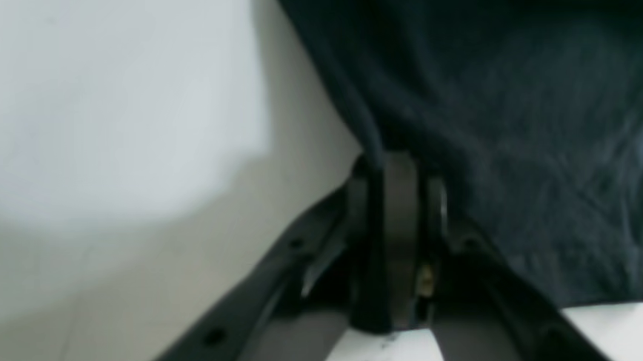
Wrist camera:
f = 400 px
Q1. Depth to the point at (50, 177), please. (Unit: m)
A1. 0.099 meters

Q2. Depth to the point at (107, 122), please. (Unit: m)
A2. 0.102 meters

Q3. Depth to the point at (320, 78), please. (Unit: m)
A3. 0.112 meters

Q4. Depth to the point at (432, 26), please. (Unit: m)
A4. 0.121 meters

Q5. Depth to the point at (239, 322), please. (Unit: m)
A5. 0.066 meters

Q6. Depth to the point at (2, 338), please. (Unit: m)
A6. 0.095 meters

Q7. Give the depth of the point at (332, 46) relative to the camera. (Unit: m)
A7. 0.114 meters

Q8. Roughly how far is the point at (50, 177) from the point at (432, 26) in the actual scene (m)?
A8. 0.106 meters

